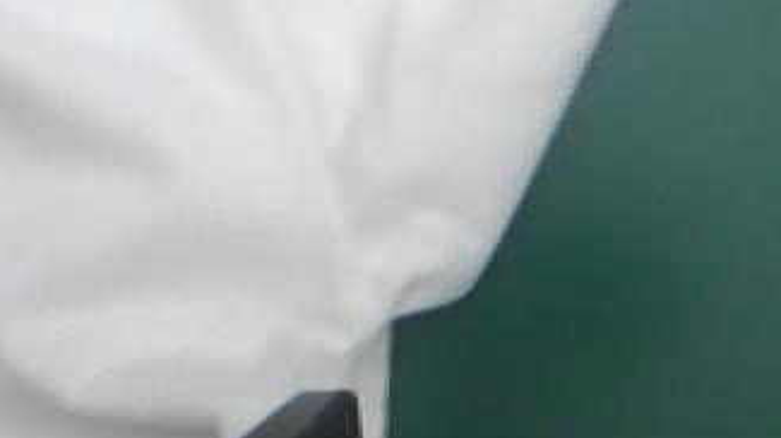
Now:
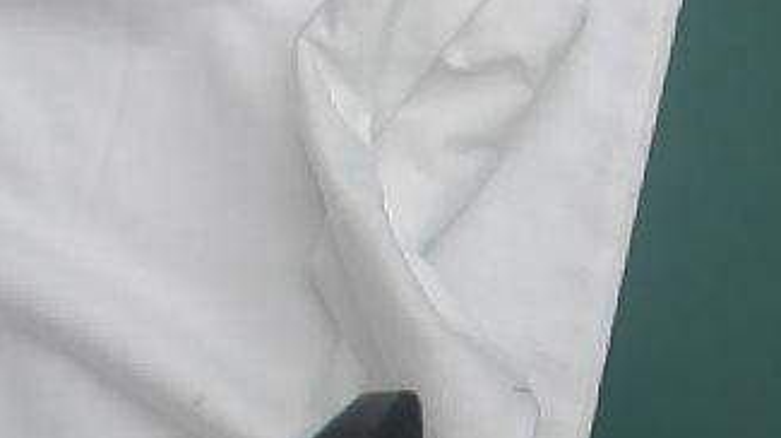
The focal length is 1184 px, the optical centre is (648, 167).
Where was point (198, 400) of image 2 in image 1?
out of view
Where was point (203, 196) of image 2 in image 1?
out of view
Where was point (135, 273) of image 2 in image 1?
out of view
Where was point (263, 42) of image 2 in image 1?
out of view
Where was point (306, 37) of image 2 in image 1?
out of view
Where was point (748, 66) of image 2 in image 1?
out of view
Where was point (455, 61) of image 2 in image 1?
out of view
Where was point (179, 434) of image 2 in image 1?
out of view
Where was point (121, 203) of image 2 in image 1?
out of view
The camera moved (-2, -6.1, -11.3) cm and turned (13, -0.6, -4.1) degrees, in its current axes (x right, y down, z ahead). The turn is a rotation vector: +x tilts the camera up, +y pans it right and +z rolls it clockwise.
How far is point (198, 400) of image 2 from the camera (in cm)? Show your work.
Same point in image 1: out of view, so can't triangulate
Estimated depth ≈ 33.5 cm
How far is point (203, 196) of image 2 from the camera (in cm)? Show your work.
Same point in image 1: out of view, so can't triangulate
Estimated depth ≈ 34.4 cm
